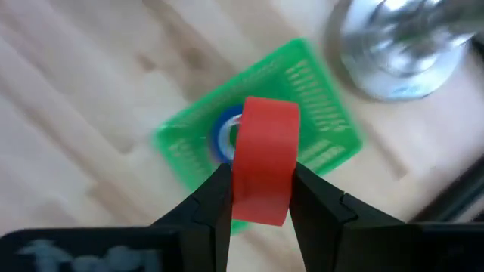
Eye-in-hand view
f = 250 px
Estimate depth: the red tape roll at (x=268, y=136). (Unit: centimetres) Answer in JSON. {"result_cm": 9.6}
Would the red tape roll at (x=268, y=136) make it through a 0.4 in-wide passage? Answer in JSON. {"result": false}
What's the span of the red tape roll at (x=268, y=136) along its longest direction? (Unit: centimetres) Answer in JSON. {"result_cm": 5.3}
